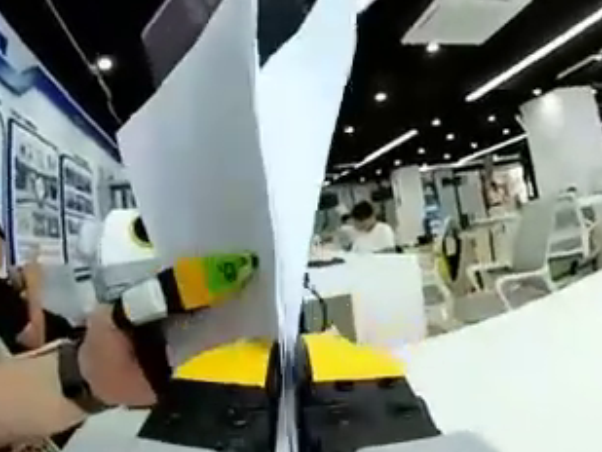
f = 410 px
Q1. Which one is closer up, point <458, 398> or point <488, 106>? Answer in a sentence.
A1. Measured from the camera, the closer of point <458, 398> and point <488, 106> is point <458, 398>.

Q2. What distance separates point <37, 86> from point <488, 106>? Answer in a sentence.
A2. The segment joining point <37, 86> and point <488, 106> has a length of 5.075 m.

Q3. Distance from camera: which is greater, point <577, 98> or point <37, 86>? Answer in a sentence.
A3. Between point <577, 98> and point <37, 86>, the more distant from the lens is point <577, 98>.

Q4. What is the direct line distance between point <256, 429> and point <184, 392>? Answer in a sentence.
A4. Point <256, 429> and point <184, 392> sit about 0.021 m from each other.

Q5. Say the depth of point <143, 349>. Answer in a sentence.
A5. From the viewpoint of this photo, point <143, 349> is 0.286 m away.

Q6. Let me know the depth of point <184, 392>. Answer in a sentence.
A6. Along the camera's viewing axis, point <184, 392> is 0.087 m out.

